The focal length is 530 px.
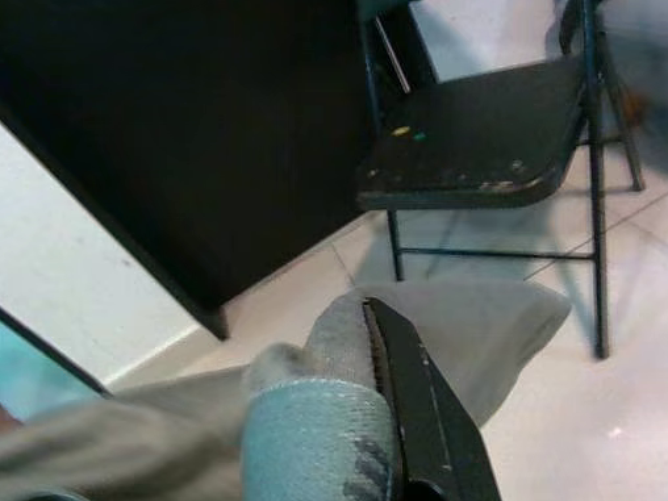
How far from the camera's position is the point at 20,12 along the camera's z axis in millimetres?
811

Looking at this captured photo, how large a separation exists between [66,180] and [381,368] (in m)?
1.000

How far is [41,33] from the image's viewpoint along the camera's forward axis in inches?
32.93

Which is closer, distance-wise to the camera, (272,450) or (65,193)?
(272,450)

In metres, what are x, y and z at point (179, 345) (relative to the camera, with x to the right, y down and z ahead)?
(-0.347, 0.212, 1.176)

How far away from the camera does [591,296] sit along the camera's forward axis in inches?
35.58

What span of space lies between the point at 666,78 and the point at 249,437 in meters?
1.046

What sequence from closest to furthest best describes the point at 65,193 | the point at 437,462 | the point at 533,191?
the point at 437,462, the point at 533,191, the point at 65,193

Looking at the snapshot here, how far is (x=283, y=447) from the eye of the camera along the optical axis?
0.226 feet

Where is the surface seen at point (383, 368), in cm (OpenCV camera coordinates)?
(0.7, 1.8, 8.2)

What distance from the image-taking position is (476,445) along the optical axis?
74 mm

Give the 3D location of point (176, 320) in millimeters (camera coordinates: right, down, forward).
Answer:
(-345, 152, 1150)

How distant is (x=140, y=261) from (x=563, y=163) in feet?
2.599

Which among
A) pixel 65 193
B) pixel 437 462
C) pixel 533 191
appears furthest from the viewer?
pixel 65 193

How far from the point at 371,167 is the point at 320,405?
799 millimetres

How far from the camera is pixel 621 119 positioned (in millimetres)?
894

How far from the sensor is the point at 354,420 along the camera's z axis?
0.067 m

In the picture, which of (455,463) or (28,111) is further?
(28,111)

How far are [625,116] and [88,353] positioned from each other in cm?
112.4

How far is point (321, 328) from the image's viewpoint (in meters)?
0.092

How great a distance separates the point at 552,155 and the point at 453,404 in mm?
687

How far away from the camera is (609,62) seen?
78.2 centimetres

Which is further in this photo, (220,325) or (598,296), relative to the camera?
(220,325)
